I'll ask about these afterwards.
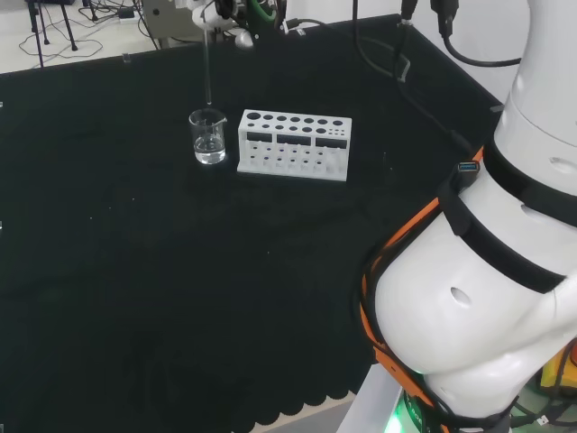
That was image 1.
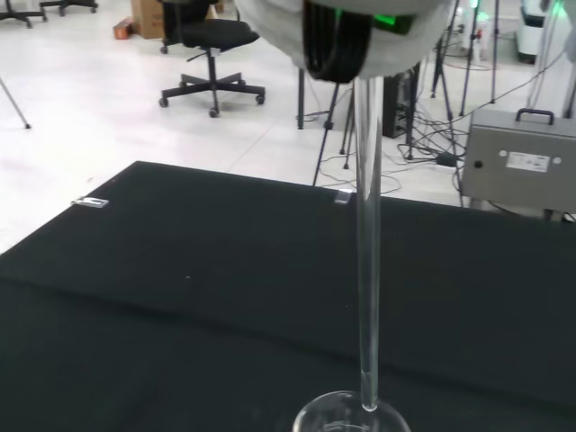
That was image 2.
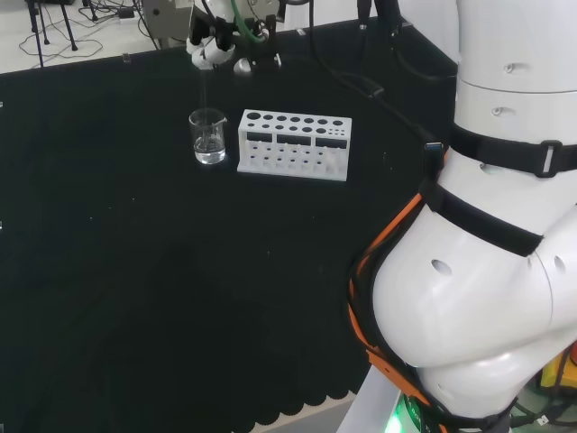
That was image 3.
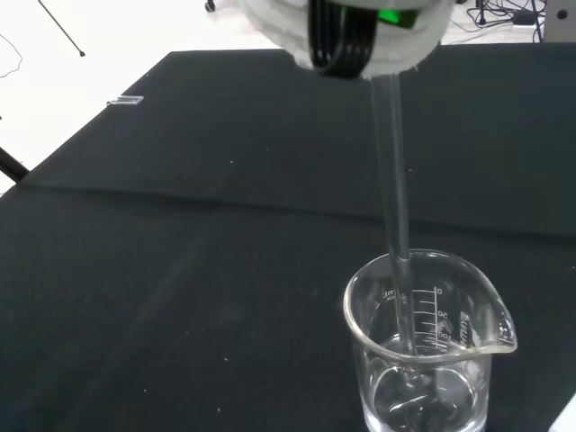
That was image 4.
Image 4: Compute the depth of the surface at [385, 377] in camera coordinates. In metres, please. It's roughly 0.27 metres from the lens.
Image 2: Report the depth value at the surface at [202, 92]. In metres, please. About 3.62 metres from the camera.
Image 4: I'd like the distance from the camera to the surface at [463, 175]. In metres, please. Its depth is about 0.47 metres.
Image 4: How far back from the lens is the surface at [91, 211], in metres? The camera is 0.52 metres from the surface at [91, 211].
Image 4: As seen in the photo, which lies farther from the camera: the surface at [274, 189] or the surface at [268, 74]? The surface at [268, 74], by depth.
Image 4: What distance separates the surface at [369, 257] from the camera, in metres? That's 0.41 metres.
